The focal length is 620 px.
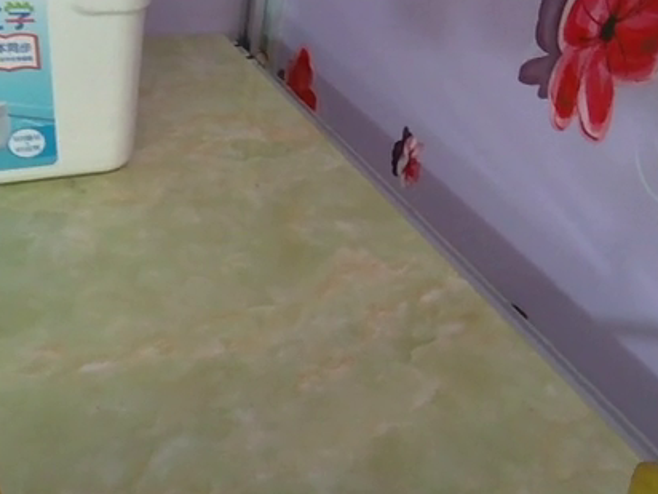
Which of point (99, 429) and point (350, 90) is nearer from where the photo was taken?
point (99, 429)

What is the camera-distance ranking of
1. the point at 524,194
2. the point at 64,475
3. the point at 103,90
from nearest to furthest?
1. the point at 64,475
2. the point at 103,90
3. the point at 524,194

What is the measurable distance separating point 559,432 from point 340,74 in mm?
377

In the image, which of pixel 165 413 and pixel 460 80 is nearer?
pixel 165 413

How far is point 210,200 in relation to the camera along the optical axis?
1.238ft

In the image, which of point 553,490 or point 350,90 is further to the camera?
point 350,90

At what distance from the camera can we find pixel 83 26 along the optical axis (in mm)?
306

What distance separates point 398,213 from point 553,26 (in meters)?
0.143

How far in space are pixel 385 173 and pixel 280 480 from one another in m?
0.335

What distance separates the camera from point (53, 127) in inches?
13.19

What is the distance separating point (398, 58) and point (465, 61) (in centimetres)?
7.4

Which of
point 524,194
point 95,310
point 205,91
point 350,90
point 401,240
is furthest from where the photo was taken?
point 350,90

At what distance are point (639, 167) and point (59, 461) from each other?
1.033 feet

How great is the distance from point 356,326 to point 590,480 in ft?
0.409

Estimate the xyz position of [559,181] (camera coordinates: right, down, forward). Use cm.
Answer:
(14.0, -4.0, 38.4)

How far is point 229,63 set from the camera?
0.543 m

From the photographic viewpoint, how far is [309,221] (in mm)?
380

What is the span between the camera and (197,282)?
1.050 feet

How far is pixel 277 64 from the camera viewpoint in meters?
0.652

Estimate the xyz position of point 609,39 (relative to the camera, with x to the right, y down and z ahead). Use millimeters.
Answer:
(151, -112, 342)

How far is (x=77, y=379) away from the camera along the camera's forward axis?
0.258 meters

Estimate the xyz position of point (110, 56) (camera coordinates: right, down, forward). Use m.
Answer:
(-0.115, -0.101, 0.325)

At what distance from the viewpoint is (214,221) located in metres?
0.362
